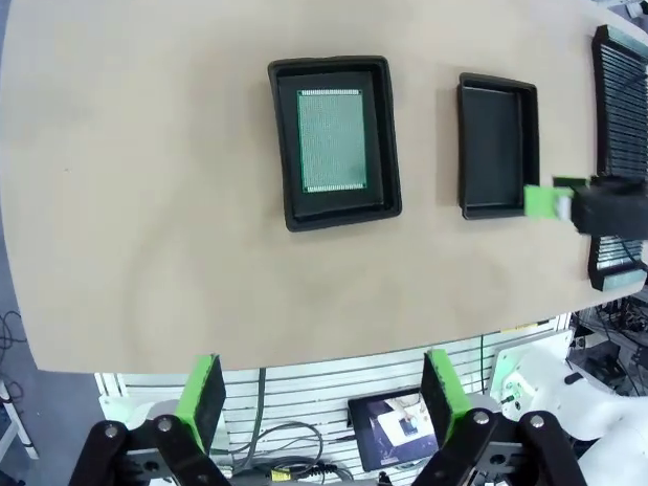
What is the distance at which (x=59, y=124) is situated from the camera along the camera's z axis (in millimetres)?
360

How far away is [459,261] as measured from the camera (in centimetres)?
51.2

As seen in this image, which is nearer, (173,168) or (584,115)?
(173,168)

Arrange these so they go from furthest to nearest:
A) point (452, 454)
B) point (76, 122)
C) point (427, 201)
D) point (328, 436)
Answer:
point (328, 436), point (427, 201), point (76, 122), point (452, 454)

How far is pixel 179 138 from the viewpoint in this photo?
40.0 cm

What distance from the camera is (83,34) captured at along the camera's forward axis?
340 mm

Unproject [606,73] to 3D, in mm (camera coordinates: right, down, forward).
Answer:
(498, -298, 479)

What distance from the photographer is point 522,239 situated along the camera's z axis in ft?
1.739

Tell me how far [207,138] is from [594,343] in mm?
2288

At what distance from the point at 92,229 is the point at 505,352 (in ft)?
2.631

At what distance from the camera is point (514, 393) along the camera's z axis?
73.4cm

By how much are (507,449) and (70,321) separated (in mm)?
510

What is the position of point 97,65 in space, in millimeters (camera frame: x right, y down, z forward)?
(-268, -211, 355)

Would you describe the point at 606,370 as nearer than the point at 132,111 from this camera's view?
No

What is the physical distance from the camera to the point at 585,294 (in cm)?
59.7

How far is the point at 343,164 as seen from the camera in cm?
44.6

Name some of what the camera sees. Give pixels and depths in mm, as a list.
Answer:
- long black ribbed slotted rack (622, 147): 519 mm

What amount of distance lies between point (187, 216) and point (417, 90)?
0.323 m
